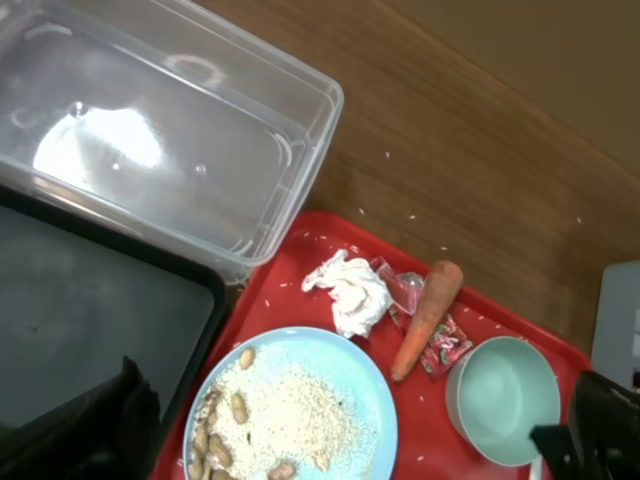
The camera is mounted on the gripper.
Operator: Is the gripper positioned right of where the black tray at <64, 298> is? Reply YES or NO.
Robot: YES
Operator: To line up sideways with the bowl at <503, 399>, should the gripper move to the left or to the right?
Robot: right
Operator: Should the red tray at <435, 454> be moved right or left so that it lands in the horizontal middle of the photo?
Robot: left
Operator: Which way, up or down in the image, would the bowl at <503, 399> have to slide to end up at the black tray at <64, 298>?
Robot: up
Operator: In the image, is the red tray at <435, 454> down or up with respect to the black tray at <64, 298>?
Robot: down
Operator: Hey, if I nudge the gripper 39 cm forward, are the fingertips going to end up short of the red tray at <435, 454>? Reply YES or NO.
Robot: NO
